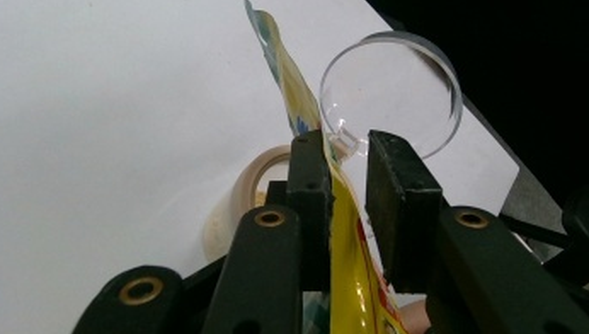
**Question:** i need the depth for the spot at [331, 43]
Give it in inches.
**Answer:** Approximately 16.6 in

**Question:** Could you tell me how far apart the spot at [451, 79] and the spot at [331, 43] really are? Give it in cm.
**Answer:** Approximately 26.3 cm

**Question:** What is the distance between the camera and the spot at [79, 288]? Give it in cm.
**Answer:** Approximately 24.4 cm

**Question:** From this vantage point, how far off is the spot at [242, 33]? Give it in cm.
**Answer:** Approximately 37.5 cm

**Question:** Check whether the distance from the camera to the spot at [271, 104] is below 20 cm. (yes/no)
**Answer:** No

